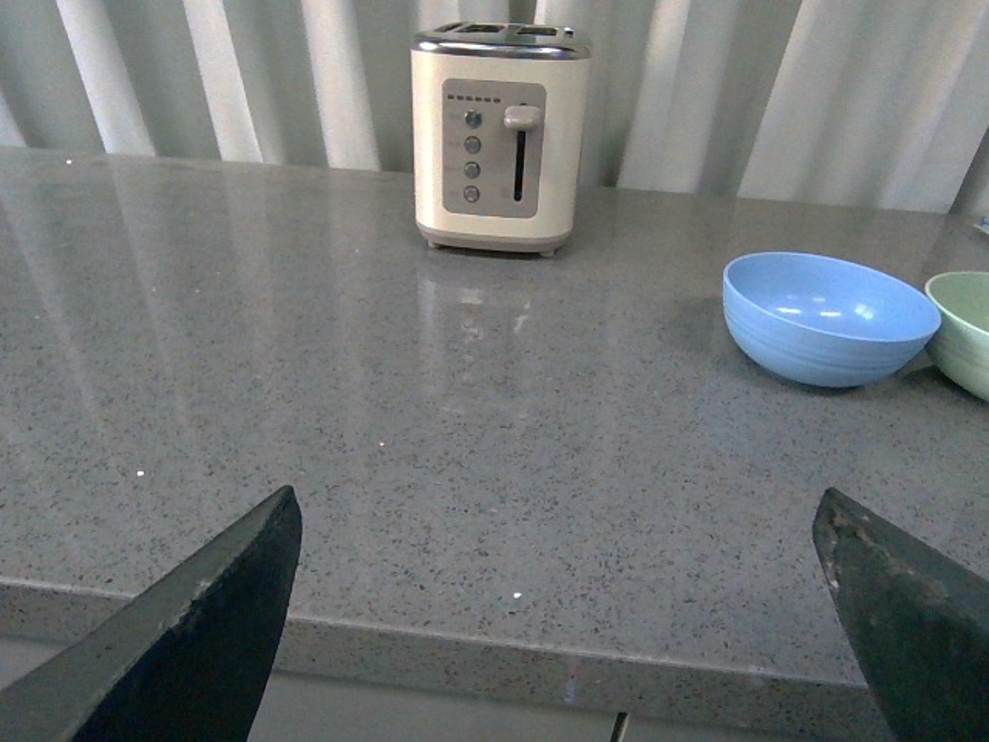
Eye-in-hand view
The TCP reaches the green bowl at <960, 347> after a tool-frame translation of 28.4 cm to the right, 10.4 cm down and 26.4 cm forward.
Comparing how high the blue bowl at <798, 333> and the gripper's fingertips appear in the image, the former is higher.
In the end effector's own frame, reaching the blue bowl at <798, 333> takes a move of 17.0 cm to the right, 8.7 cm down and 24.9 cm forward.
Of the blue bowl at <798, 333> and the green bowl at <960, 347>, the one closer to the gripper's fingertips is the blue bowl.
